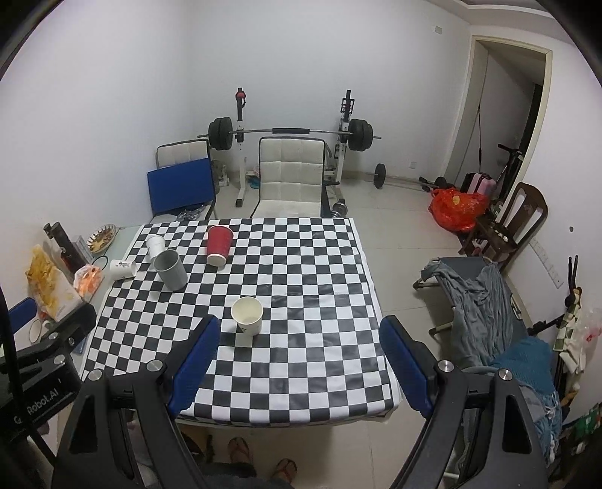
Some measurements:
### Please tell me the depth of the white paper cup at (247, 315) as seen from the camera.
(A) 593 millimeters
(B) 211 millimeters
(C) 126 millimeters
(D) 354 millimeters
(A)

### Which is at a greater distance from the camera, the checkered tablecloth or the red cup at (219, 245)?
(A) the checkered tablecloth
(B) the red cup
(B)

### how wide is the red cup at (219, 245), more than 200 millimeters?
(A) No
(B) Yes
(A)

